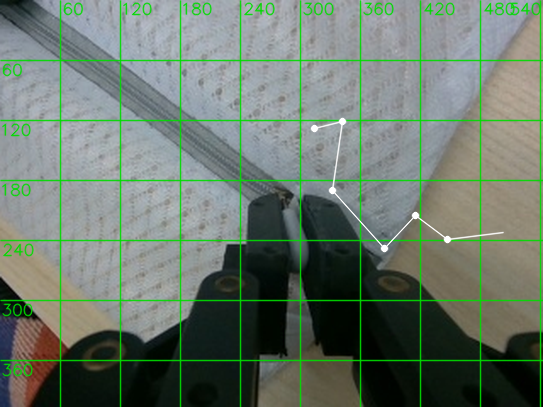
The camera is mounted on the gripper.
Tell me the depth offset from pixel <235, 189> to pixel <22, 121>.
Approximately 0.024 meters.
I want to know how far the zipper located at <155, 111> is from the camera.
0.120 meters.
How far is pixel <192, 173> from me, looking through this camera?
I'd say 0.108 meters.
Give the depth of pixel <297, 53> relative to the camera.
Pixel <297, 53> sits about 0.107 meters away.
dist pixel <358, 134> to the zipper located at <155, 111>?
0.067 meters or so.
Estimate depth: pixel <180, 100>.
Approximately 0.113 meters.
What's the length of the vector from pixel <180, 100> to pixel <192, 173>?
approx 0.024 meters
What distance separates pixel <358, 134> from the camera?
0.095 meters from the camera.
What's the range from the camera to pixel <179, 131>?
Roughly 0.118 meters.
